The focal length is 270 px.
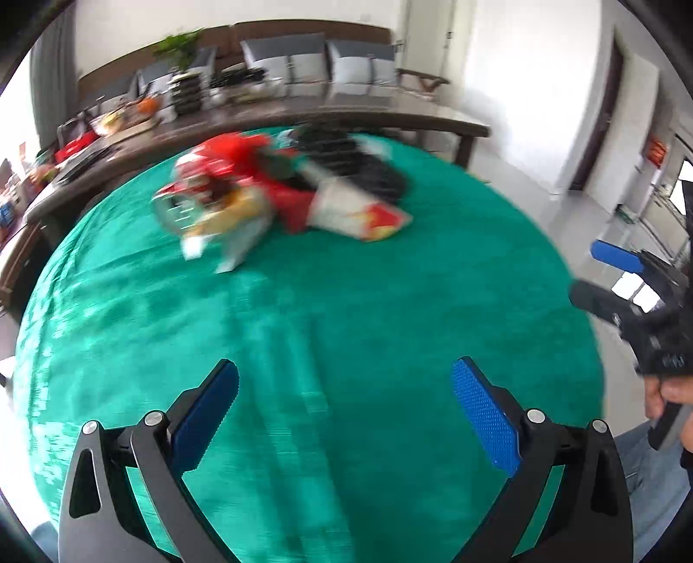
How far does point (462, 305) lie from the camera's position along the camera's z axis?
0.188 m

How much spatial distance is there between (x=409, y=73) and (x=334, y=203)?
2141mm

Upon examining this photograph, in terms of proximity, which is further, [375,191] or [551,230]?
[551,230]

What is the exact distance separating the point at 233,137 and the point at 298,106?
0.403 meters

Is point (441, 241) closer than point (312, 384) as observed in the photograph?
No

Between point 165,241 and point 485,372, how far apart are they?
291 mm

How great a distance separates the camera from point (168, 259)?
0.644ft

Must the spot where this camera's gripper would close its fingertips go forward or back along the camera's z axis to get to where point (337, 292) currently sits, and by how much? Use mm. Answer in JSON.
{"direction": "forward", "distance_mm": 57}

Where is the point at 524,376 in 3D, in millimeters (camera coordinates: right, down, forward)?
(125, 60, 149)

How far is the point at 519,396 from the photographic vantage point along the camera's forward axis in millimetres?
139

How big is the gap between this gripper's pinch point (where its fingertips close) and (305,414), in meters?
0.037

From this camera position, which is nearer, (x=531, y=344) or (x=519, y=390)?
(x=519, y=390)

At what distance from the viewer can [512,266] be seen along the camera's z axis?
0.743ft

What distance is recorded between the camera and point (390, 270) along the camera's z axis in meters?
0.206

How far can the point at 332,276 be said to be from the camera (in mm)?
197

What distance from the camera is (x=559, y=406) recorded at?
131mm

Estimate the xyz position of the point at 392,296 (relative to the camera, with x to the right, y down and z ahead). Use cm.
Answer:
(3.3, 0.5, 18.8)

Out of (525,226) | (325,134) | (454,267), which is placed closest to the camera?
(325,134)

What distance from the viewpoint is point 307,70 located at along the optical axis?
4.504ft

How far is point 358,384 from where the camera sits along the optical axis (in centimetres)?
14.3

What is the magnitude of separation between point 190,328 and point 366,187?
18.6 cm

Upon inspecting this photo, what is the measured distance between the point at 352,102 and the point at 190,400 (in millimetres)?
725

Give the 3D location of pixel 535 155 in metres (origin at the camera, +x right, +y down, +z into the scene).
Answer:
(1.665, -1.184, 1.672)

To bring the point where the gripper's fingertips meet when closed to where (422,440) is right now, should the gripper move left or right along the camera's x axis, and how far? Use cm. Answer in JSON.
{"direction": "right", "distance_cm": 4.1}

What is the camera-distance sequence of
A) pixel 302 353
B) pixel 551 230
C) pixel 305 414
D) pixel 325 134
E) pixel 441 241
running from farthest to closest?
pixel 551 230, pixel 441 241, pixel 325 134, pixel 302 353, pixel 305 414

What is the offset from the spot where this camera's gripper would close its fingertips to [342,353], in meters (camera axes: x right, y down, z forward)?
(-0.002, 0.003, 0.025)

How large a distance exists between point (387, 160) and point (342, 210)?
206 mm
